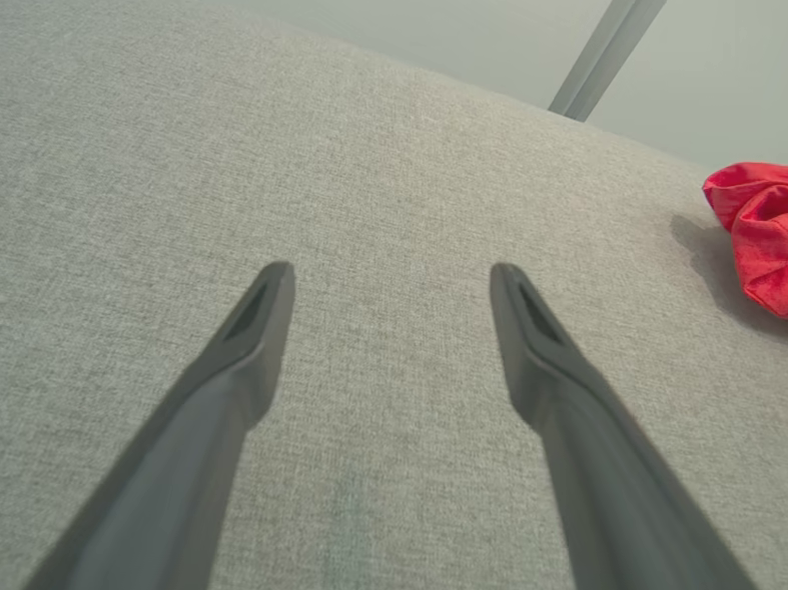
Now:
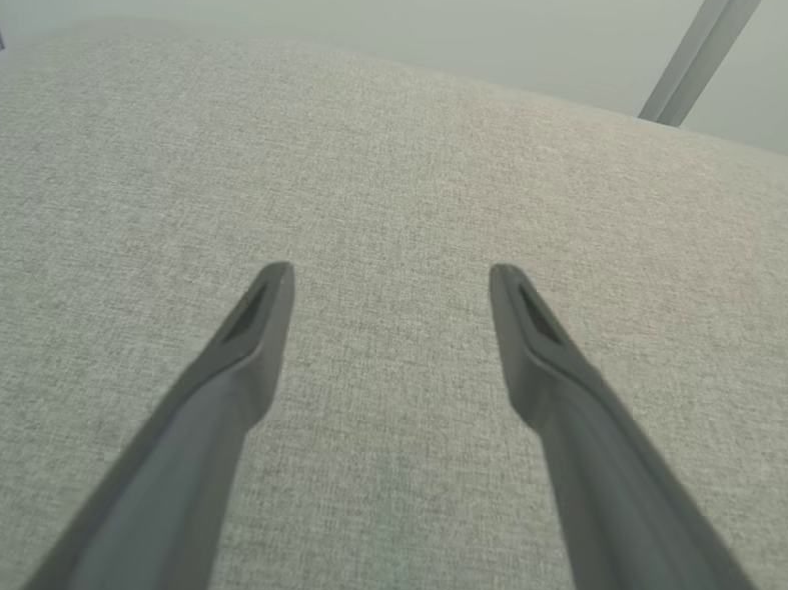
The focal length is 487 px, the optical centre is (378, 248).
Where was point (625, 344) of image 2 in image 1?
[464, 293]
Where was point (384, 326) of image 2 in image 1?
[239, 264]
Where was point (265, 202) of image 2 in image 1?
[139, 144]
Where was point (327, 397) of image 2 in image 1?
[171, 322]
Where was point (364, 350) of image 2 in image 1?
[215, 283]
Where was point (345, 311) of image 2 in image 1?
[202, 248]
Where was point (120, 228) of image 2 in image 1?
out of view
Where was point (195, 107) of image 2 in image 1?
[81, 49]
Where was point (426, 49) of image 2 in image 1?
[350, 24]
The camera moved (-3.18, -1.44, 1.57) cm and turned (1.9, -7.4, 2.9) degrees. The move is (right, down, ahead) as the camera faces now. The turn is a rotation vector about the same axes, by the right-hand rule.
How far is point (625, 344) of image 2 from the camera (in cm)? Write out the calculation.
Match in image 1: (464, 293)
Lens distortion: small
Without the rotation = (464, 293) rotated by (-1.9, 7.4, -2.9) degrees = (534, 305)
Disparity in x = 534 - 625 = -91 px
Pixels from centre = 534 - 378 = 156 px
Depth = (focal length * move right - pixels from centre * move ahead) / disparity = (487 * (-3.18) - 156 * 1.57) / (-91) = (-1548.66 - 244.92) / (-91) = -1793.58 / (-91) = 19.7 cm
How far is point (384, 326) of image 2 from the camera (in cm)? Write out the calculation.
Match in image 1: (239, 264)
Lens distortion: small
Without the rotation = (239, 264) rotated by (-1.9, 7.4, -2.9) degrees = (306, 285)
Disparity in x = 306 - 384 = -78 px
Pixels from centre = 306 - 378 = -72 px
Depth = (focal length * move right - pixels from centre * move ahead) / disparity = (487 * (-3.18) - (-72) * 1.57) / (-78) = (-1548.66 - (-113.04)) / (-78) = -1435.62 / (-78) = 18.4 cm
